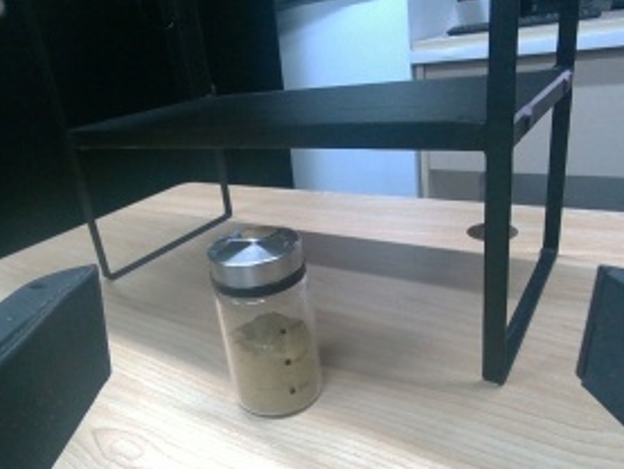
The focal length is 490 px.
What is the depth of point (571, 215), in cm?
66.4
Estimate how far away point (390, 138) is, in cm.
35.9
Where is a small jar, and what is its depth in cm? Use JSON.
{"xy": [257, 264], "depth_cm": 34.5}
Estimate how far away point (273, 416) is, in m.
0.389
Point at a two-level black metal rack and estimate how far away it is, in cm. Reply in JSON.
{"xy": [469, 113], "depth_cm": 34.6}
